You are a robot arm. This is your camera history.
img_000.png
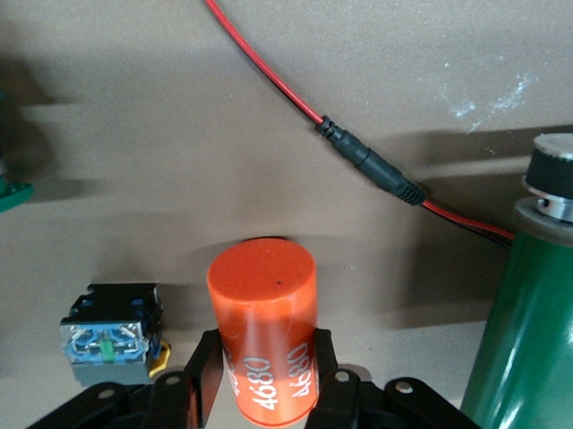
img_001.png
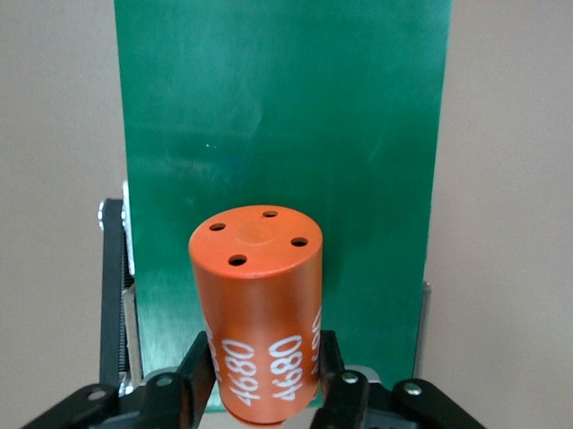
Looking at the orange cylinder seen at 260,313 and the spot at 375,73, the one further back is the spot at 375,73.
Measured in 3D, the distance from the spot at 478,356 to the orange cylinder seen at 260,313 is 25.6 centimeters.
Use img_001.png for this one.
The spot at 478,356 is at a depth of 28.3 centimeters.
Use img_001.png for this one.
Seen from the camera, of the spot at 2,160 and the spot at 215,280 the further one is the spot at 2,160.
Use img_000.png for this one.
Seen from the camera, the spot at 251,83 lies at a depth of 13.6 centimeters.
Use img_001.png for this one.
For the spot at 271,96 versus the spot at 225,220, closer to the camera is the spot at 225,220.
